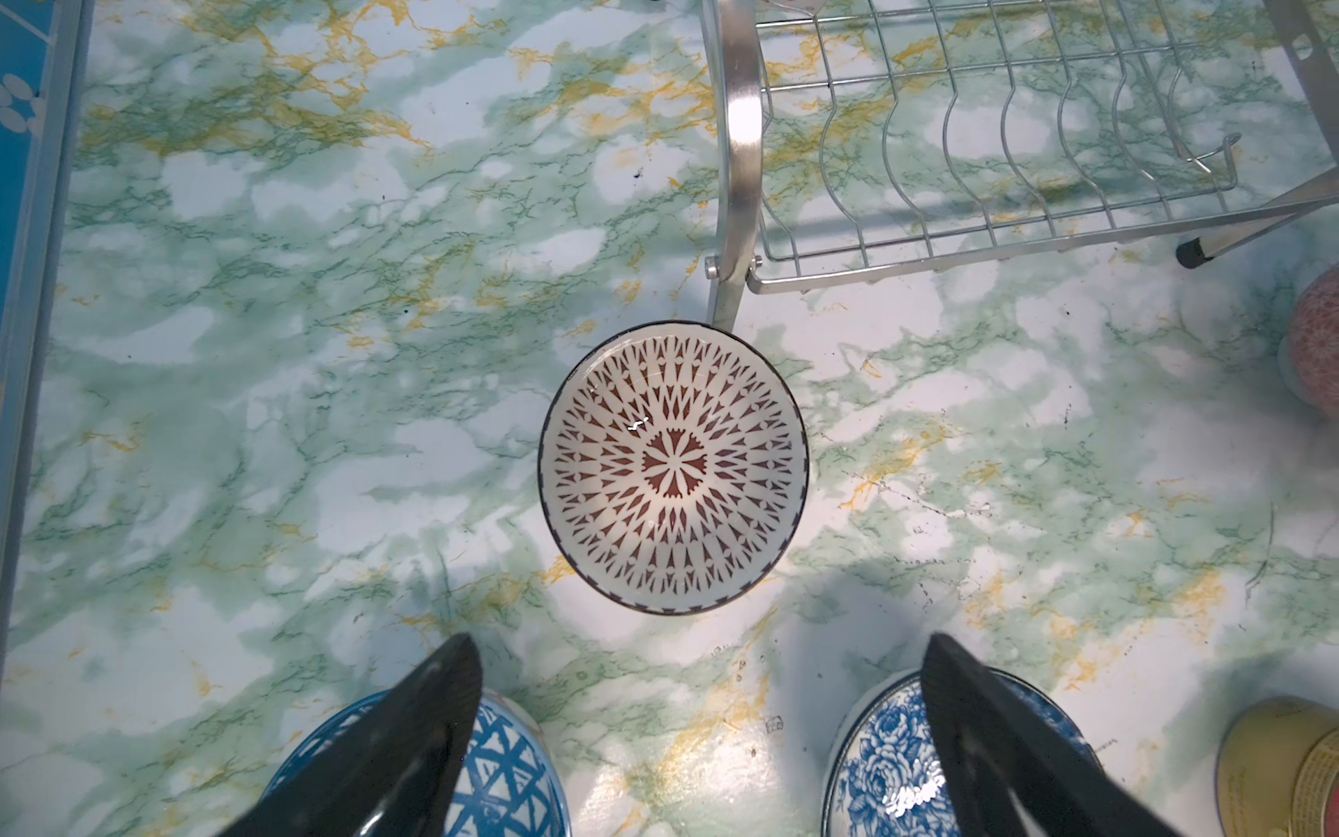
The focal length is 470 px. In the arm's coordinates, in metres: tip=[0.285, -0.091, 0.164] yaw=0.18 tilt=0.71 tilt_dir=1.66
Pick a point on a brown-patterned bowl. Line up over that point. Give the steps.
Brown-patterned bowl: at (671, 440)
Spot straight below the gripper: (672, 584)
Gap right in the picture ≈ 0.001 m
Gap up in the picture ≈ 0.063 m
Picture right, in the arm's axes = (cos(yaw), sin(yaw)) = (cos(0.18), sin(0.18)) = (0.984, 0.179)
Picture up, in the arm's axes = (-sin(yaw), cos(yaw)) = (-0.179, 0.984)
Move = gap right × picture right + gap up × picture up = 0.001 × (0.984, 0.179) + 0.063 × (-0.179, 0.984) = (-0.010, 0.062) m
Target = tip + move = (0.285, -0.091) + (-0.010, 0.062) = (0.275, -0.029) m
Distance to move = √((-0.010)² + 0.062²) = 0.063 m
Lined up already (within 0.02 m)? 0.063 ≥ 0.02, so no
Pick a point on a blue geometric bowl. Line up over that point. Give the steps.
Blue geometric bowl: at (509, 800)
Spot straight below the gripper: (672, 584)
Gap right in the picture ≈ -0.072 m
Gap up in the picture ≈ -0.091 m
Picture right, in the arm's axes = (cos(yaw), sin(yaw)) = (cos(0.18), sin(0.18)) = (0.984, 0.179)
Picture up, in the arm's axes = (-sin(yaw), cos(yaw)) = (-0.179, 0.984)
Move = gap right × picture right + gap up × picture up = -0.072 × (0.984, 0.179) + (-0.091) × (-0.179, 0.984) = (-0.055, -0.102) m
Target = tip + move = (0.285, -0.091) + (-0.055, -0.102) = (0.230, -0.193) m
Distance to move = √((-0.055)² + (-0.102)²) = 0.116 m
Lined up already (within 0.02 m)? 0.116 ≥ 0.02, so no
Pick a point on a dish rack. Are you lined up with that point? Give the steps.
Dish rack: at (936, 134)
Spot straight below the gripper: (672, 584)
Gap right in the picture ≈ 0.174 m
Gap up in the picture ≈ 0.252 m
Picture right, in the arm's axes = (cos(yaw), sin(yaw)) = (cos(0.18), sin(0.18)) = (0.984, 0.179)
Picture up, in the arm's axes = (-sin(yaw), cos(yaw)) = (-0.179, 0.984)
Move = gap right × picture right + gap up × picture up = 0.174 × (0.984, 0.179) + 0.252 × (-0.179, 0.984) = (0.126, 0.279) m
Target = tip + move = (0.285, -0.091) + (0.126, 0.279) = (0.411, 0.188) m
Distance to move = √(0.126² + 0.279²) = 0.306 m
Lined up (within 0.02 m)? 0.306 ≥ 0.02, so no
